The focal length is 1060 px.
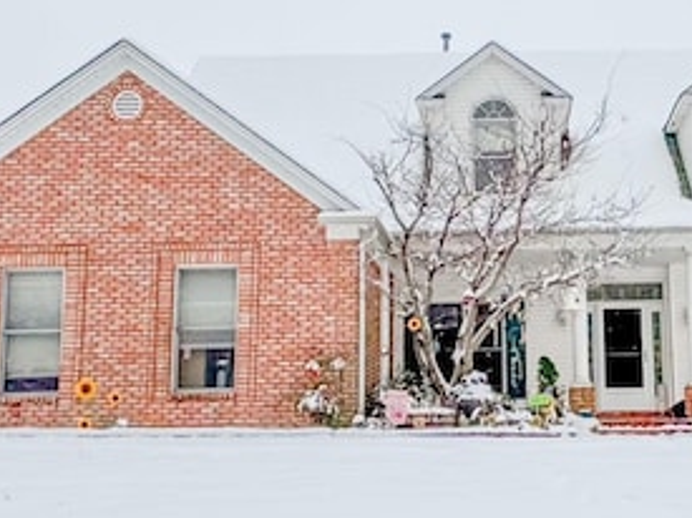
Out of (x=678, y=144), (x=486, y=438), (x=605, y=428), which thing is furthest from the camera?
(x=678, y=144)

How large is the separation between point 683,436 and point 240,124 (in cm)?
715

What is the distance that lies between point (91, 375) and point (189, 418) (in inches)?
57.5

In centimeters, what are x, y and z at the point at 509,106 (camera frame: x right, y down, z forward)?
(267, -250, 1717)

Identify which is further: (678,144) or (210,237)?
(678,144)

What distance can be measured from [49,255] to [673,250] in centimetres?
926

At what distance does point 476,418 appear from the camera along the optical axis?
13.6 m

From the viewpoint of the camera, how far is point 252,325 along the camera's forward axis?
48.4 feet

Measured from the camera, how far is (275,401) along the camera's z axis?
14568 millimetres

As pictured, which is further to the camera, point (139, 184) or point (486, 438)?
point (139, 184)

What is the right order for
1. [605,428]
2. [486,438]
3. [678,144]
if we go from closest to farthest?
[486,438] < [605,428] < [678,144]

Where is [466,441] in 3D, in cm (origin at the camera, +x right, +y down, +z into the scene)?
(126, 189, 1109)

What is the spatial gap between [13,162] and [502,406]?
7.52m

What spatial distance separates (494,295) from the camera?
50.4ft

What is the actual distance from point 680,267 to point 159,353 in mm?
8336

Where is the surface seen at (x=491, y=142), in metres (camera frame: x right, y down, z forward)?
(2.37, -1.91, 17.14)

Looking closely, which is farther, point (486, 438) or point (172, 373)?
point (172, 373)

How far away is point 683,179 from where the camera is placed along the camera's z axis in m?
17.3

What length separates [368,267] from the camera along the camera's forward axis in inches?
607

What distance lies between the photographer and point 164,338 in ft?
49.3

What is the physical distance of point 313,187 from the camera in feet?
48.0

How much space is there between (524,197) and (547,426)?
312cm

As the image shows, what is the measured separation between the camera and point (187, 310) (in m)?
15.2
